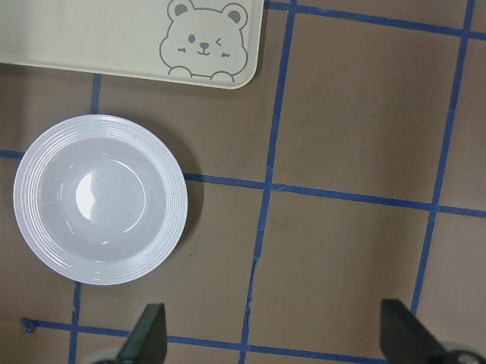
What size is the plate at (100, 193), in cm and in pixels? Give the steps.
True span ~ 22.1 cm
Edges: (14, 200), (187, 200)
Apparent span = 187 - 14 = 173 px
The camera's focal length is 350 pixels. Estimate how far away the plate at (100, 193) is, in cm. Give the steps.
Depth = focal length * true span / apparent span = 350 * 22.1 / 173 = 44.7 cm
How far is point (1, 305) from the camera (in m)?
0.50
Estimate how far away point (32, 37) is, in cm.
45.7
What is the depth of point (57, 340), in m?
0.51
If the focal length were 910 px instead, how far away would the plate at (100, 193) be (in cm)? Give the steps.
Depth = focal length * true span / apparent span = 910 * 22.1 / 173 = 116.2 cm
